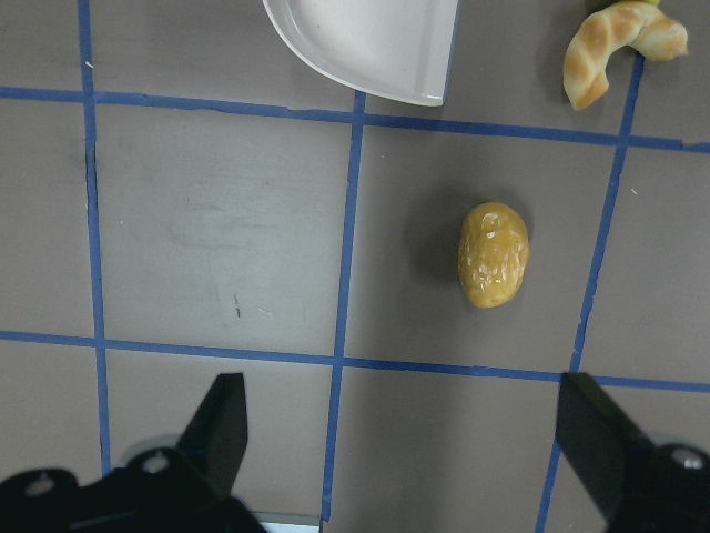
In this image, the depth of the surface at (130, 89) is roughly 44.8 centimeters.
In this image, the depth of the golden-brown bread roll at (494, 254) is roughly 43.3 centimeters.
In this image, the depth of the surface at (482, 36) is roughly 43.4 centimeters.
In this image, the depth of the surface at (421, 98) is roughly 43.0 centimeters.
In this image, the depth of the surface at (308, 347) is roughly 49.5 centimeters.
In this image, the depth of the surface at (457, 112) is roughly 45.0 centimeters.
